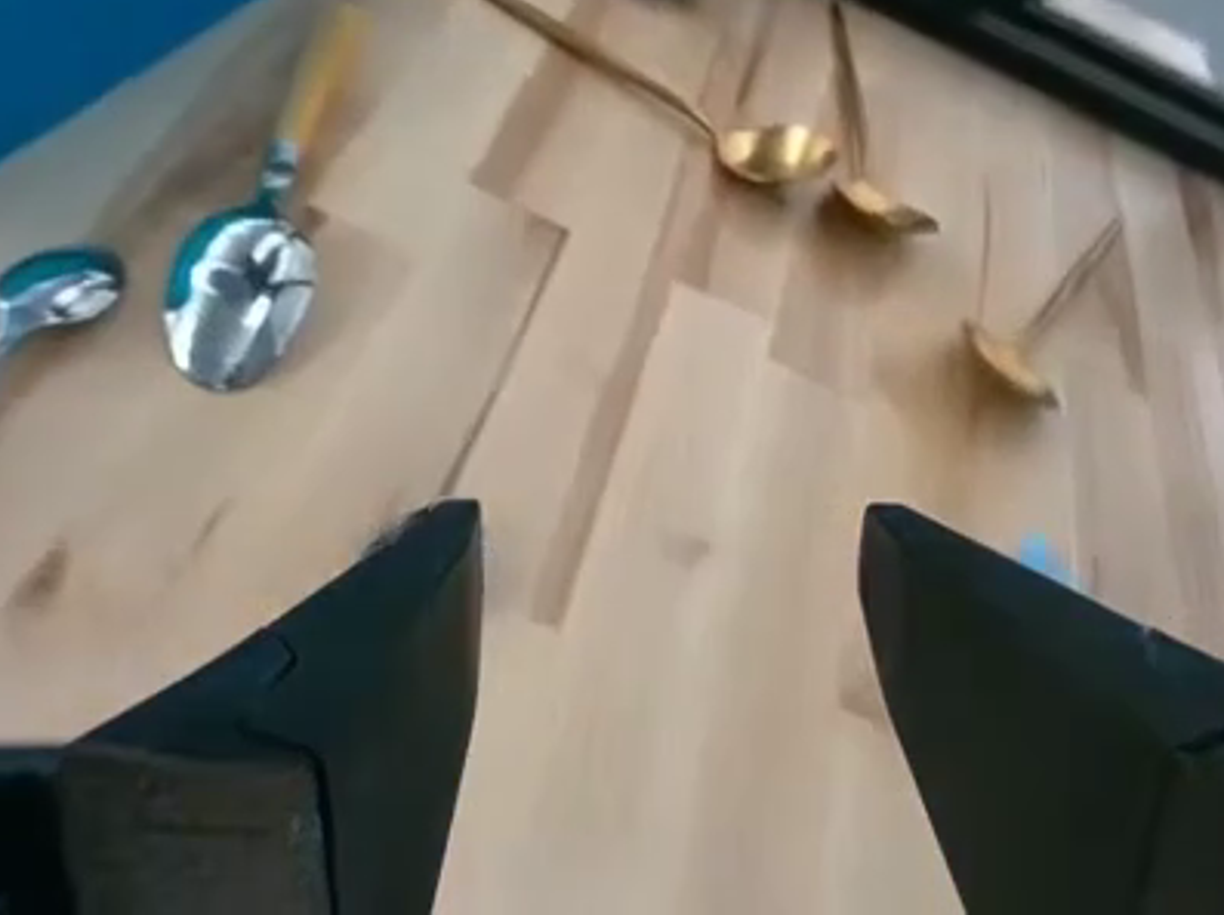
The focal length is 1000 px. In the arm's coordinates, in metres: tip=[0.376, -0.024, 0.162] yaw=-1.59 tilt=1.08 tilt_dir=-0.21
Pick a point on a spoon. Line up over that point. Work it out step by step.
Spoon: at (60, 288)
Going straight down, the gripper lands at: (385, 888)
Gap right in the image ≈ -0.118 m
Gap up in the image ≈ 0.148 m
Image right, in the arm's axes = (cos(yaw), sin(yaw)) = (cos(-1.59), sin(-1.59)) = (-0.019, -1.000)
Image up, in the arm's axes = (-sin(yaw), cos(yaw)) = (1.000, -0.019)
Move = gap right * image right + gap up * image up = -0.118 * (-0.019, -1.000) + 0.148 * (1.000, -0.019) = (0.150, 0.115) m
Target = tip + move = (0.376, -0.024) + (0.150, 0.115) = (0.526, 0.091) m
Length of the move = sqrt(0.150^2 + 0.115^2) = 0.189 m
Already lined up (within 0.02 m)? 0.189 >= 0.02, so no
